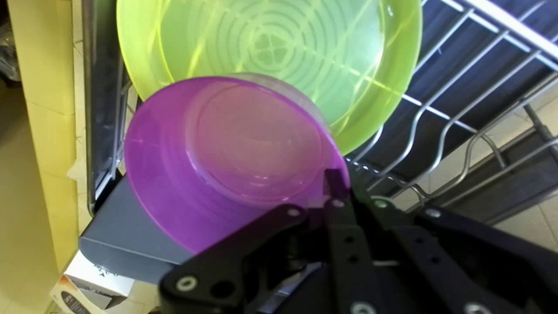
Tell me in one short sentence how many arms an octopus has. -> An octopus has eight arms.
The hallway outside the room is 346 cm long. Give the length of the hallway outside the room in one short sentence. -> The hallway is 346 cm long.
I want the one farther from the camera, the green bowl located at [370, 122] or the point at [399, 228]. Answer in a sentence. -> The green bowl located at [370, 122] sits farther back.
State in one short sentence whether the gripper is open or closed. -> The gripper looks closed on the rim of an object.
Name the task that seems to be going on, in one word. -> Grasping
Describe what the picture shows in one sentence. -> A black gripper is at the rim of a translucent purple bowl, with a translucent green bowl and a metal wire rack behind it.
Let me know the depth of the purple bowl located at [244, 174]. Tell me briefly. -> Roughly 8.0 inches.
